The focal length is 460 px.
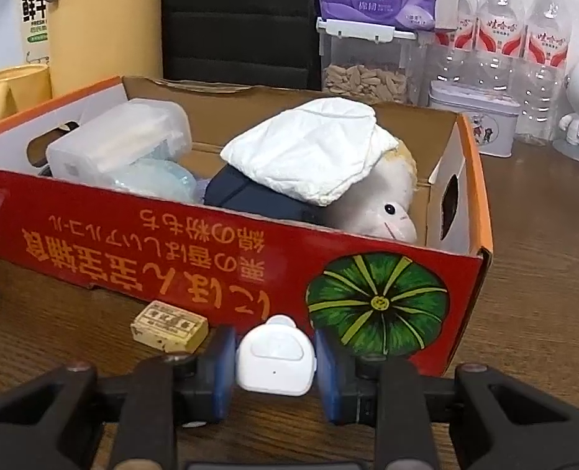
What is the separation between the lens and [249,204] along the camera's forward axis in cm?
24.5

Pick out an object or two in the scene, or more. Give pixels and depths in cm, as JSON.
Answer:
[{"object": "red box", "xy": [213, 239], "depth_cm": 19.3}]

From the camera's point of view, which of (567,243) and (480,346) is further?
(567,243)

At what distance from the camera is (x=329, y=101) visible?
0.891 feet

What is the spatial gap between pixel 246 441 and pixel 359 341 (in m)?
0.065

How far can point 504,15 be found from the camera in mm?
486

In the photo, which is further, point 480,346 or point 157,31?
point 157,31

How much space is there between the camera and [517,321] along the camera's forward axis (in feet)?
0.788

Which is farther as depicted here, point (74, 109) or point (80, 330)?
point (74, 109)

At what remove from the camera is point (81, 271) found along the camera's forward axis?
0.235 metres

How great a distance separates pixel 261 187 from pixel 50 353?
0.142 metres

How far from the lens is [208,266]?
203 mm

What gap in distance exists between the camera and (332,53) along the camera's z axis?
1.618 ft

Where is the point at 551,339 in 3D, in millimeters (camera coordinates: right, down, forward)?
(147, 59, 225)

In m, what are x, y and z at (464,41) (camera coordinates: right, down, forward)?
(0.217, -0.237, 0.506)

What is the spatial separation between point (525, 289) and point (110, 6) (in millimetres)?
466

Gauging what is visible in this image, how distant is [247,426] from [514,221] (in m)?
0.279

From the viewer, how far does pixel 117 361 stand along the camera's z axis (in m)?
0.201
